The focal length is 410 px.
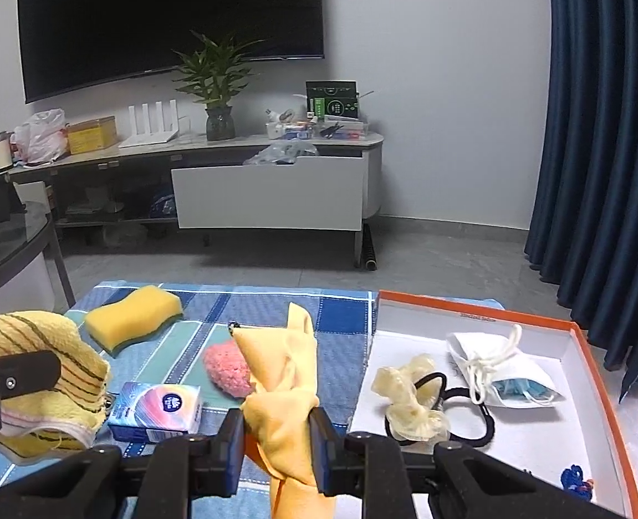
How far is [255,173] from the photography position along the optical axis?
1.233m

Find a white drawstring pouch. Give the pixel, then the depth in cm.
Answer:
(498,368), 33.4 cm

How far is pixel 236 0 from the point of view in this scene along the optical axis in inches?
52.77

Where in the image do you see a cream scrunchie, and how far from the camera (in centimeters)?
(409, 402), 27.5 centimeters

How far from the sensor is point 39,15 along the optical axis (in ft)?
4.394

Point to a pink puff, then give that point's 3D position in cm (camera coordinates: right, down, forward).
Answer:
(226, 368), at (-7.7, 9.2, 33.6)

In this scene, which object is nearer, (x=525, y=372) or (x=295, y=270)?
(x=525, y=372)

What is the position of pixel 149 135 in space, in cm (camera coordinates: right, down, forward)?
(-68.8, -53.8, 157.8)

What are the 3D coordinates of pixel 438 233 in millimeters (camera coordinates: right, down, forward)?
(527, -125, 1774)

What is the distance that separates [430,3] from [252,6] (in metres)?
0.675

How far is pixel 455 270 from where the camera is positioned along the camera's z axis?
1.492m

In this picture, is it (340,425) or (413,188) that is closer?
(340,425)

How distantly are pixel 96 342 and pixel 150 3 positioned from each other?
1530 millimetres

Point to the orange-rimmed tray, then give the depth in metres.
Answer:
[564,430], 0.311 metres

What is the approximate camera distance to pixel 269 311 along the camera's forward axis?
0.494 meters

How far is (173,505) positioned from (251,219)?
1273 mm

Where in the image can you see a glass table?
[10,258]

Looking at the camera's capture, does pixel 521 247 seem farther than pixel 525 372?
Yes

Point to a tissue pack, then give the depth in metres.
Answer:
(154, 410), 0.303 metres

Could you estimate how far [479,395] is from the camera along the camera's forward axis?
328mm

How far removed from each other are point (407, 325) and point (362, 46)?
1.373 metres

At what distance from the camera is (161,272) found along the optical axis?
1.447 metres

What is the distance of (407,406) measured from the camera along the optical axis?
278mm
